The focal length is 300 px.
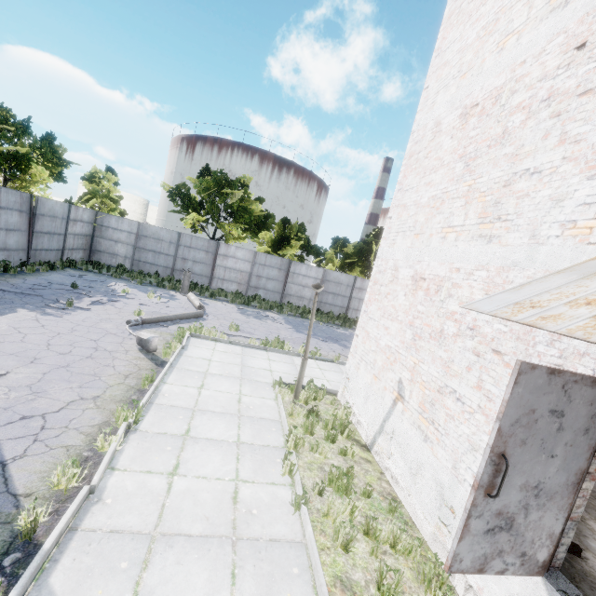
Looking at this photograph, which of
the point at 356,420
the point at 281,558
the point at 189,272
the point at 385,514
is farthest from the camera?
the point at 189,272

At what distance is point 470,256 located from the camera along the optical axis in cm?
509

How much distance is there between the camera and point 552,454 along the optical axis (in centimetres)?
284

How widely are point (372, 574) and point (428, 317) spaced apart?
161 inches

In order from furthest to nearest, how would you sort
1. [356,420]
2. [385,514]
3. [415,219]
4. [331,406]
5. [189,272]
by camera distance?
1. [189,272]
2. [331,406]
3. [356,420]
4. [415,219]
5. [385,514]

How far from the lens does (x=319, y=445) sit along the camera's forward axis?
6.48 m

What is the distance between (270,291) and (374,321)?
17102 millimetres

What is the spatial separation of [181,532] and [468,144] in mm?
7937

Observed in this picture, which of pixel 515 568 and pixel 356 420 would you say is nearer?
pixel 515 568

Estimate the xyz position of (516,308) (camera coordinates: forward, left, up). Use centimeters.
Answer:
(241, -177, -9)

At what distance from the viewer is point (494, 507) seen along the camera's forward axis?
2824 millimetres

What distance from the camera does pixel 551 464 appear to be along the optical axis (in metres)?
2.86

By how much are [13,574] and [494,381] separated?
5.94 m

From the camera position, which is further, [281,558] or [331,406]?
[331,406]

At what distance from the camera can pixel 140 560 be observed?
3.42m

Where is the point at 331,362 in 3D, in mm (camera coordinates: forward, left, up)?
(12523, -1428, -2720)

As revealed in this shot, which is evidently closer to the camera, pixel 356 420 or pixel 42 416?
pixel 42 416

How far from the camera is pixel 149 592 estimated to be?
3.13 m

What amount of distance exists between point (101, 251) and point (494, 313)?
2539 cm

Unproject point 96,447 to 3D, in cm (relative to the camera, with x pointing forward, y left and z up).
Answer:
(476, 322, -239)

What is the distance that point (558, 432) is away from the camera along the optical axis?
9.22 ft

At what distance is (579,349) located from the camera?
3.23m

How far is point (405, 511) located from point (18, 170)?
27.6 m
